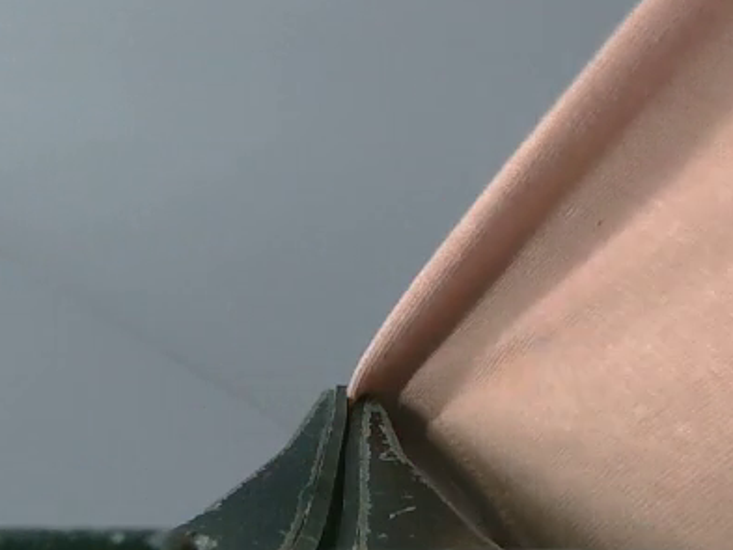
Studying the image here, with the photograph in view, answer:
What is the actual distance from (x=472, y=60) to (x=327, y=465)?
485mm

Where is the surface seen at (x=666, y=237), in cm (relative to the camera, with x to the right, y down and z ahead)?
(6.3, -0.8, 15.2)

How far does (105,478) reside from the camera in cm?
54.6

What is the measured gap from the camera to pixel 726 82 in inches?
5.81

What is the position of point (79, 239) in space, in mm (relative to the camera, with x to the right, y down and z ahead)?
(-248, -30, 637)

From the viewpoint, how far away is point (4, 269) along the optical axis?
649 mm

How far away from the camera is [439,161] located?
58.1cm

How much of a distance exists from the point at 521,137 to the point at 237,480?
36.5cm

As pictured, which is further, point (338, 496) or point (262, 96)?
point (262, 96)

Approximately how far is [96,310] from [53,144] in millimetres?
153

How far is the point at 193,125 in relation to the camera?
1.911 feet

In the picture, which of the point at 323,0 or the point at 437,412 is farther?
the point at 323,0

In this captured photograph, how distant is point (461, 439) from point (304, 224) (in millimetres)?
460

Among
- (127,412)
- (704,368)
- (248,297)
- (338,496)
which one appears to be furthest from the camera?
(248,297)

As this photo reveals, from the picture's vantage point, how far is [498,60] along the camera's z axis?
0.543m

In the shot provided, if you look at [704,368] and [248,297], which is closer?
[704,368]

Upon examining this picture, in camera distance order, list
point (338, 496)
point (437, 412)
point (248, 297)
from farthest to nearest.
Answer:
point (248, 297) > point (437, 412) > point (338, 496)

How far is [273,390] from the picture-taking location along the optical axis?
69.1cm

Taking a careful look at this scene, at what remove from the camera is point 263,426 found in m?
0.682

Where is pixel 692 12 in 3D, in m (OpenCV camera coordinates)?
(0.062, -0.050, 0.140)

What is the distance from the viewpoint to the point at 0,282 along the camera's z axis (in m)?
0.635

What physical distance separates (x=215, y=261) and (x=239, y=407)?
5.70 inches

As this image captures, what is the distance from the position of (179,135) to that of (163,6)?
0.309 feet
